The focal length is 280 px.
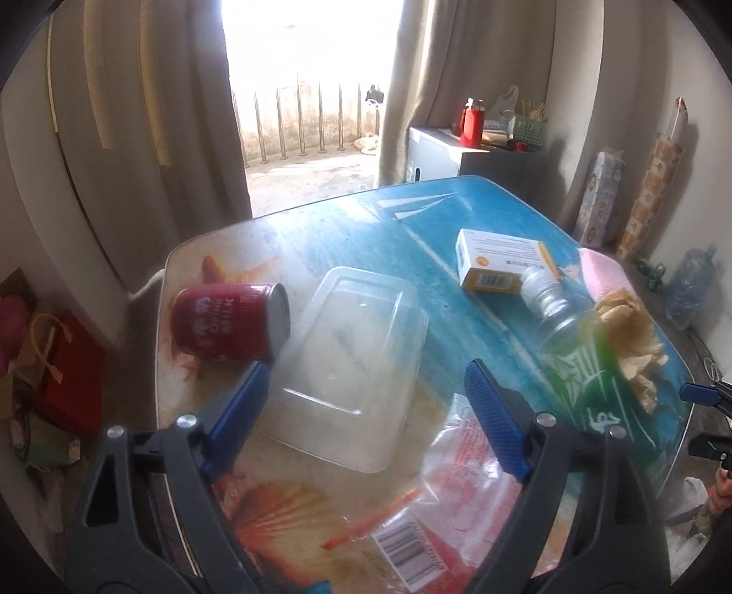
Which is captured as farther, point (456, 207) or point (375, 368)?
point (456, 207)

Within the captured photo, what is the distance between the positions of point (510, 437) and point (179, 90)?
98.3cm

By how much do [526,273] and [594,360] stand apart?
0.385 ft

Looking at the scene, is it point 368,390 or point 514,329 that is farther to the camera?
point 514,329

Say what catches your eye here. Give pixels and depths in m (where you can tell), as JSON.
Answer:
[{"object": "crinkled plastic bag", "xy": [457, 480]}, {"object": "red milk can", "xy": [228, 322], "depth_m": 0.185}, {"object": "upturned clear plastic container", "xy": [352, 320]}, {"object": "red bag", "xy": [69, 374]}]

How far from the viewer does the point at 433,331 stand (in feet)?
0.841

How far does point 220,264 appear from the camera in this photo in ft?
1.042

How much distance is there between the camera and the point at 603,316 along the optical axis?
22.2 centimetres

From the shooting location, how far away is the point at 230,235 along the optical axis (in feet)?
1.183

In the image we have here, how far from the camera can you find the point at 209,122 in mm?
613

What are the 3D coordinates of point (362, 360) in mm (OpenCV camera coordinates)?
(-5, 59, 234)

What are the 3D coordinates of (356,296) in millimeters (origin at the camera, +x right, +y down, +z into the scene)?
(-12, 6, 285)

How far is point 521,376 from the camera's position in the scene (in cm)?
22.1

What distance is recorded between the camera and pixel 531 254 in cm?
28.9

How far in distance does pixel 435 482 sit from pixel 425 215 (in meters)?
0.340

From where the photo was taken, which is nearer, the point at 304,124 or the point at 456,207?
the point at 456,207

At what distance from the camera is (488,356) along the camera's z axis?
237 mm

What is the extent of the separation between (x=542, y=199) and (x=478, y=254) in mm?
1320
